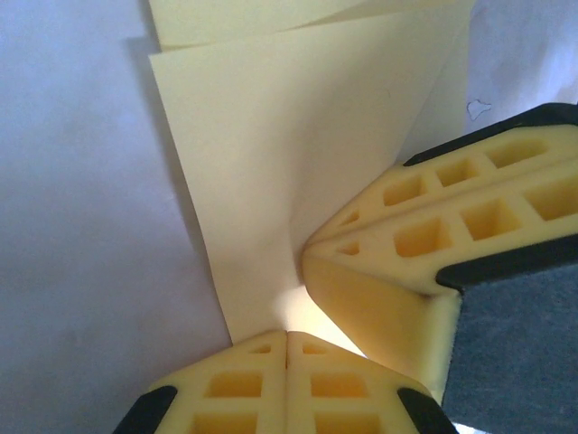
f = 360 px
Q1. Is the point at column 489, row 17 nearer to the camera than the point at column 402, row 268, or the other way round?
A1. The point at column 402, row 268

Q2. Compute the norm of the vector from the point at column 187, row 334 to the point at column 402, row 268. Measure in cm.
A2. 4.7cm

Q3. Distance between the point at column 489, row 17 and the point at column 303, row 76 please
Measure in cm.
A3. 8.1cm

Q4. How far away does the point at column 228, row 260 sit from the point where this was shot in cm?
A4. 7.8cm

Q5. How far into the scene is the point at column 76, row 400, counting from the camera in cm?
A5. 6.6cm

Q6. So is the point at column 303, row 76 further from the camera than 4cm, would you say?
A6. Yes

